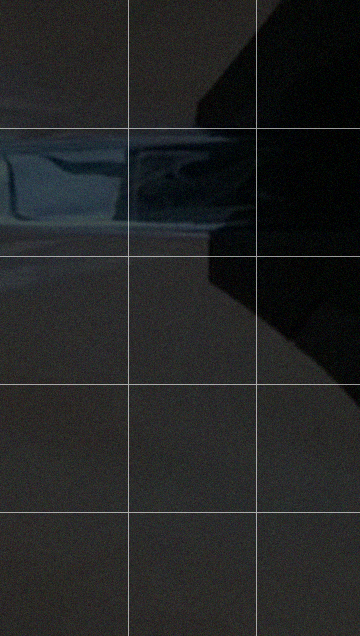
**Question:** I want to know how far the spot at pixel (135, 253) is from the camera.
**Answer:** About 17 cm.

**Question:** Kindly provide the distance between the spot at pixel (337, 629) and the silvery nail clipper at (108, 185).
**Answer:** About 12 cm.

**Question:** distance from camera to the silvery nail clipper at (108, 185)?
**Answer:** About 10 cm.

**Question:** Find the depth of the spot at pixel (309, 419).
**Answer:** About 17 cm.

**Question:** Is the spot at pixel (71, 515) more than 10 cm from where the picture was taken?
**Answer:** Yep.

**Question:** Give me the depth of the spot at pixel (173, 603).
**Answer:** About 18 cm.

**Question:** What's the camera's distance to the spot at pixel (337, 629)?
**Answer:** About 18 cm.

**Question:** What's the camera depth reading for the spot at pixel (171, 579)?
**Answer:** About 18 cm.

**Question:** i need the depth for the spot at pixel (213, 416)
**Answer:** About 18 cm.

